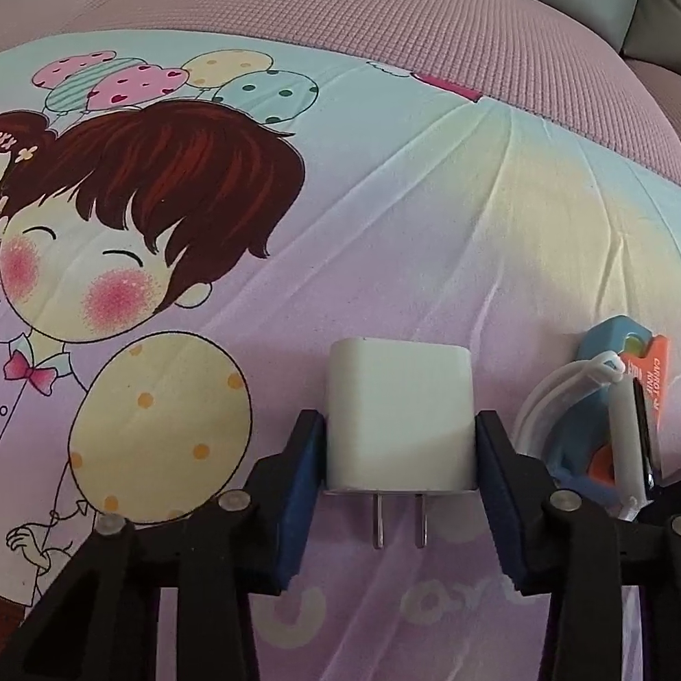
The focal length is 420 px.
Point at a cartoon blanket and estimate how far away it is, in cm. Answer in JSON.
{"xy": [112, 262], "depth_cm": 13.1}
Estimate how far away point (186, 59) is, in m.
0.215
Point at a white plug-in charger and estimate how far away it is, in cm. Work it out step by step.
Pixel: (398, 398)
Opposite edges: (327, 442), (474, 443)
Apparent size = sqrt((474 - 327)^2 + (443 - 442)^2) = 147 px
Real size ≈ 3.9 cm
Distance from the camera = focal length * real size / apparent size = 420 * 3.9 / 147 = 11.1 cm
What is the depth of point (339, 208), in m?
0.167
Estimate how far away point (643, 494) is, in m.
0.090
